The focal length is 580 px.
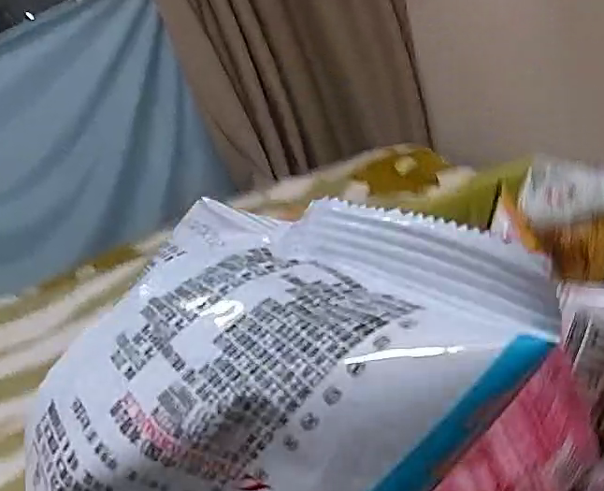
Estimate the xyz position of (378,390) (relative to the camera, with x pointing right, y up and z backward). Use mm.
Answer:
(10, -18, -73)

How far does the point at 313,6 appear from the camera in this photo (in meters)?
1.403

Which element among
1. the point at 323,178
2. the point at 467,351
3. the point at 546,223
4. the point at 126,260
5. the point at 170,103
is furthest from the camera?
the point at 170,103

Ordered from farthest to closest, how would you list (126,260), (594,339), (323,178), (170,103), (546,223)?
(170,103), (323,178), (126,260), (546,223), (594,339)

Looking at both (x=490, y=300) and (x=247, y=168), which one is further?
(x=247, y=168)

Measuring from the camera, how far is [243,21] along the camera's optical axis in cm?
130.4

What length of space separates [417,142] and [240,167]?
0.528 metres

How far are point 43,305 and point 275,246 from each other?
1057 mm

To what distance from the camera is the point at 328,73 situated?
60.50 inches

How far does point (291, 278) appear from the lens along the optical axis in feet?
0.299

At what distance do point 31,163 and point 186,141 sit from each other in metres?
0.433

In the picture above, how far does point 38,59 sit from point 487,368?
150.5 cm

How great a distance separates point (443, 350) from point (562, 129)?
1.184 metres

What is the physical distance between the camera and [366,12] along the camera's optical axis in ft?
4.722

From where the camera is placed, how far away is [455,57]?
132.2 cm

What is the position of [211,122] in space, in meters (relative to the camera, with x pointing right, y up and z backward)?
(-0.207, 0.310, -1.390)

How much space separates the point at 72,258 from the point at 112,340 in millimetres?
1533

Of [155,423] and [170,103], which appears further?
[170,103]

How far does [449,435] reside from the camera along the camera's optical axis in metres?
0.073

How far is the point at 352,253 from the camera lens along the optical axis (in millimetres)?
93

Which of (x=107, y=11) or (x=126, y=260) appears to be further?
(x=107, y=11)

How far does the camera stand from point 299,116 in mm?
1540

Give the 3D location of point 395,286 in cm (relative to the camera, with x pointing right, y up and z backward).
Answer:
(1.4, -0.6, -8.5)
